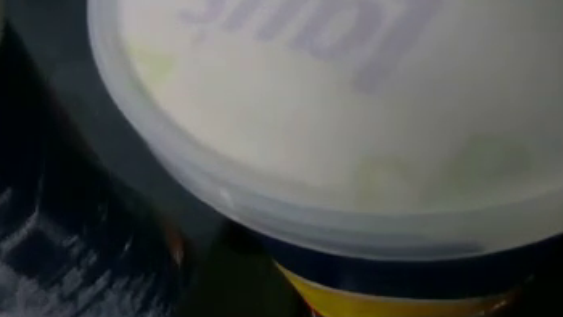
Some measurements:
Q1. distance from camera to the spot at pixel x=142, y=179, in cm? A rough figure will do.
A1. Approx. 31 cm.

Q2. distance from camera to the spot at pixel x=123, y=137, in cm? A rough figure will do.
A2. Approx. 33 cm.

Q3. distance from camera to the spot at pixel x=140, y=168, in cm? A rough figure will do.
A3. Approx. 31 cm.

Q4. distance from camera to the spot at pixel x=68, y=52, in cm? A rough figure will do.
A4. Approx. 37 cm.

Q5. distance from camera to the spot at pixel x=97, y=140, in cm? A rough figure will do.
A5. Approx. 33 cm.

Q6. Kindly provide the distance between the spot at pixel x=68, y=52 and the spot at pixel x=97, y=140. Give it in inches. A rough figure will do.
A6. Approx. 3 in.

